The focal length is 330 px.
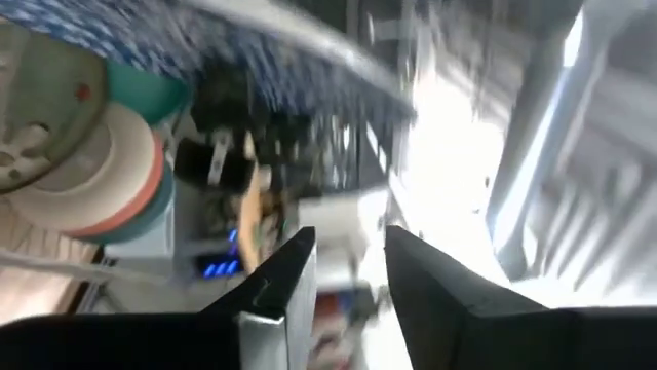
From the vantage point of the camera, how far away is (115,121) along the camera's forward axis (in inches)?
17.64

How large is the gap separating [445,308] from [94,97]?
40.8 cm

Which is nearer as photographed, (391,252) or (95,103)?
(391,252)

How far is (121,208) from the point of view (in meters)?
0.43

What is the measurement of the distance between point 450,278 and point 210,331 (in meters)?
0.05

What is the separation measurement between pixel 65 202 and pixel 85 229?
0.141 ft

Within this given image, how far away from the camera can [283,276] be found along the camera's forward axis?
0.231 ft

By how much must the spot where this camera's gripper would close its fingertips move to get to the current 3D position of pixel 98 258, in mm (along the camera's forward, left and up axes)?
(482, 420, -118)

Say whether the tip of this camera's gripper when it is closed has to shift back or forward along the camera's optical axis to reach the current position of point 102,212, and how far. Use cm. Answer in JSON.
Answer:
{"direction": "forward", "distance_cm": 30.8}

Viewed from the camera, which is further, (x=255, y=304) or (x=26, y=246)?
(x=26, y=246)

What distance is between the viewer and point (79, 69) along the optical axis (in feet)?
1.18

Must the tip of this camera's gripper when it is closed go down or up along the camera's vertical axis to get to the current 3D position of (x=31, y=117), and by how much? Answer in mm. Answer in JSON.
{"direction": "up", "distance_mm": 85}

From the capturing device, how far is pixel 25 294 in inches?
17.65

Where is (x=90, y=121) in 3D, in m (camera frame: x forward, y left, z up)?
(0.341, 0.244, 0.062)

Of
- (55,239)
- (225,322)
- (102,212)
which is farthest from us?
(55,239)

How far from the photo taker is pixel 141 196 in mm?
449

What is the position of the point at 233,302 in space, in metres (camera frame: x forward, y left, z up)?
(0.061, 0.017, -0.022)

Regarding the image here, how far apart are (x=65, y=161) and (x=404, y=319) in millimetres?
375

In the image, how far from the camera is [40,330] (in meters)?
0.03

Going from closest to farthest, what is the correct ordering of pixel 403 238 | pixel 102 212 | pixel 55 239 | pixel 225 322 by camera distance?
pixel 225 322
pixel 403 238
pixel 102 212
pixel 55 239

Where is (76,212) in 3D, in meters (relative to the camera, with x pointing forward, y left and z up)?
(0.411, 0.312, -0.037)

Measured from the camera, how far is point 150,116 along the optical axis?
21.78 inches

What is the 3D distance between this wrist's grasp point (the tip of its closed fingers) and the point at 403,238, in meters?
0.02

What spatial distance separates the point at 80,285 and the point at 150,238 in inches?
5.56

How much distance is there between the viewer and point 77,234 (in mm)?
439

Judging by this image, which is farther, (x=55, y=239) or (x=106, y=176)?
(x=55, y=239)
